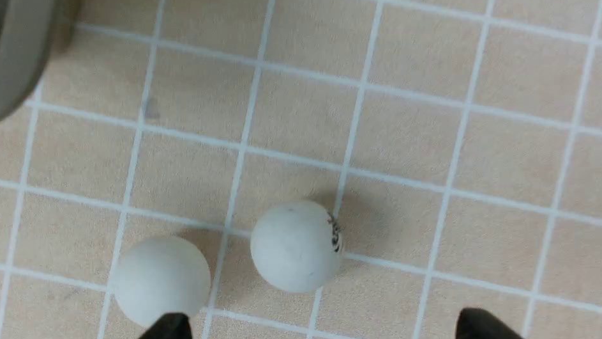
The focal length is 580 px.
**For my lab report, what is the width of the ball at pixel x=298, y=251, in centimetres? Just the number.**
3.7

